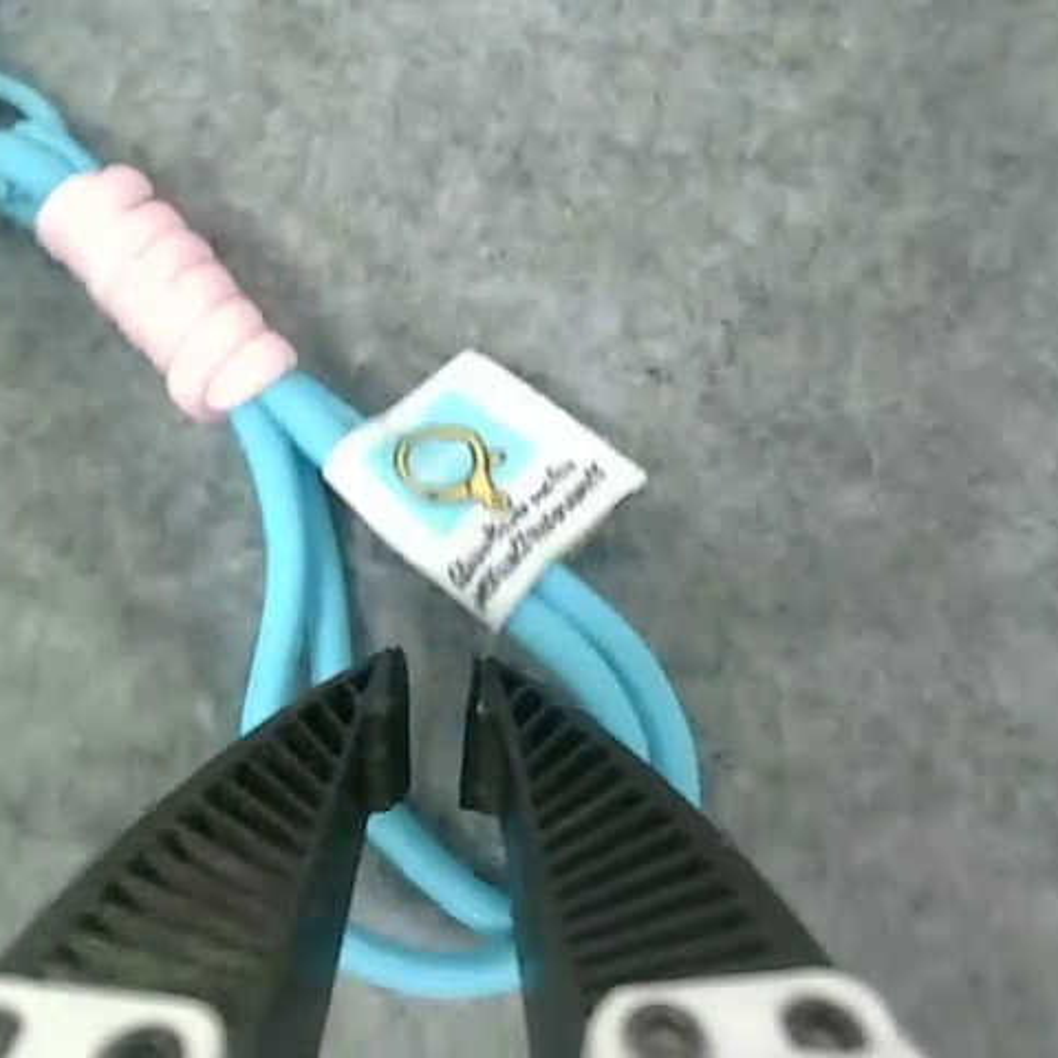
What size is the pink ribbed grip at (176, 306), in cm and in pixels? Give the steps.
True size: about 3.6 cm
Edge pixels: (70, 179), (252, 396)
Apparent size = sqrt((252 - 70)^2 + (396 - 179)^2) = 283 px
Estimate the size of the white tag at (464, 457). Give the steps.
True size: about 2.9 cm
Edge pixels: (406, 399), (560, 554)
Apparent size = sqrt((560 - 406)^2 + (554 - 399)^2) = 218 px
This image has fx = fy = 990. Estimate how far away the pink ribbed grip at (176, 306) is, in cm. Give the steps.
Depth = focal length * true size / apparent size = 990 * 3.6 / 283 = 12.6 cm
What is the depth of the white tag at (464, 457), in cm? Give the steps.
Depth = focal length * true size / apparent size = 990 * 2.9 / 218 = 13.2 cm
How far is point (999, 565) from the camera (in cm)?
14.0
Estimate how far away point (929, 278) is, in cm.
14.0
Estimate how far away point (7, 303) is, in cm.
13.3
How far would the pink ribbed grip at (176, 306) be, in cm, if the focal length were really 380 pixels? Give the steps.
Depth = focal length * true size / apparent size = 380 * 3.6 / 283 = 4.8 cm
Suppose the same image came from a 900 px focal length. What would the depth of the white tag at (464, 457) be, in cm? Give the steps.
Depth = focal length * true size / apparent size = 900 * 2.9 / 218 = 12.0 cm
